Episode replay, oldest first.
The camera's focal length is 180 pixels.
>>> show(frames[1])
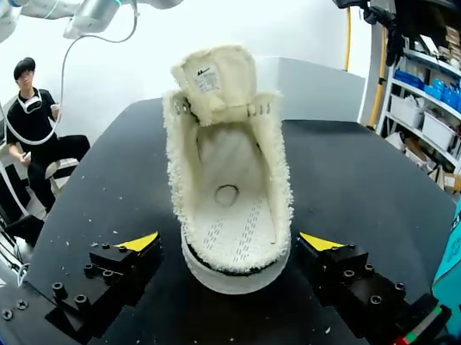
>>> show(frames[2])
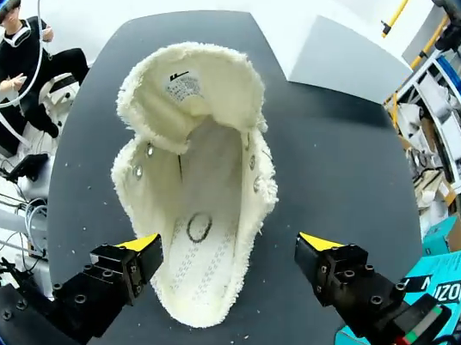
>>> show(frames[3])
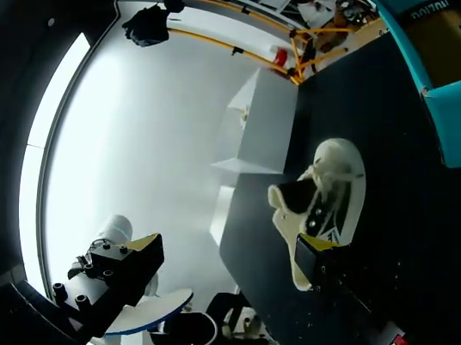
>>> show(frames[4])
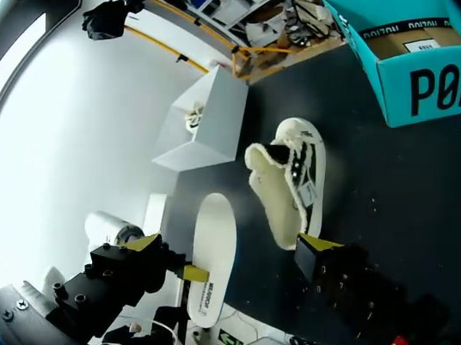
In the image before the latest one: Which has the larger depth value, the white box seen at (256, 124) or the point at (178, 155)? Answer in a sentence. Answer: Out of the white box seen at (256, 124) and the point at (178, 155), the one further from the camera is the point at (178, 155).
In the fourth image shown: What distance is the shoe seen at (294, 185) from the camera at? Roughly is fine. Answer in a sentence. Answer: Relative to the camera, the shoe seen at (294, 185) sits at a depth of 10 inches.
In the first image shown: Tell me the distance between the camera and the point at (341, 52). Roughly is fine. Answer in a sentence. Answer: The camera sees the point at (341, 52) at a depth of 53 inches.
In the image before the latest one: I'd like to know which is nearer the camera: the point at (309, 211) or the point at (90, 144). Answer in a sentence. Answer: Of the point at (309, 211) and the point at (90, 144), the one in front from the camera's view is the point at (309, 211).
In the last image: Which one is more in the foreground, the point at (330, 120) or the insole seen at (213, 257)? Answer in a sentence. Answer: Out of the point at (330, 120) and the insole seen at (213, 257), closest to the camera is the insole seen at (213, 257).
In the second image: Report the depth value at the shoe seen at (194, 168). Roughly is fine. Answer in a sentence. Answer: Seen from the camera, the shoe seen at (194, 168) lies at a depth of 8 inches.
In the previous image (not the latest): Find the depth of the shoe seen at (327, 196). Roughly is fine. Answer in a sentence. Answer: In camera coordinates, the shoe seen at (327, 196) has a depth of 9 inches.
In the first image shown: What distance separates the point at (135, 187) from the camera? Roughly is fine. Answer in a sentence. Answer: Along the camera's viewing axis, the point at (135, 187) is 7 inches out.
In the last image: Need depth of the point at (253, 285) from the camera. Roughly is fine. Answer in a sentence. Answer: From the lens, the point at (253, 285) is about 13 inches away.
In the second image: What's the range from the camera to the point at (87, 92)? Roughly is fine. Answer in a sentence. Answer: The distance between the lens and the point at (87, 92) is 9 inches.
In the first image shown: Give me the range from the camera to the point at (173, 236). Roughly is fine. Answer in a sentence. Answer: Relative to the camera, the point at (173, 236) sits at a depth of 5 inches.
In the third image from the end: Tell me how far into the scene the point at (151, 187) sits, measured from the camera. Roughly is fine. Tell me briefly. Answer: The point at (151, 187) sits 5 inches from the camera.
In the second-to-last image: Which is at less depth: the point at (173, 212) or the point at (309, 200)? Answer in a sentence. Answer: Comparing the point at (173, 212) and the point at (309, 200), the smaller distance from the camera belongs to the point at (309, 200).
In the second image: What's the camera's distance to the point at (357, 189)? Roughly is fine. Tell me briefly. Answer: The depth at the point at (357, 189) is 9 inches.
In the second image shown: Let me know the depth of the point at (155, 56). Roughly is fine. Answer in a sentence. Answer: Looking through the camera, the point at (155, 56) is about 3 inches away.
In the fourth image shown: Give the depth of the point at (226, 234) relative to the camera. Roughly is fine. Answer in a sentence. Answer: From the lens, the point at (226, 234) is about 10 inches away.
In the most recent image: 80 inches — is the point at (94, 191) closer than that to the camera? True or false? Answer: true
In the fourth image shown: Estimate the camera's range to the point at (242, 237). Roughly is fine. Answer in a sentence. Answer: Measured from the camera, the point at (242, 237) is 16 inches away.
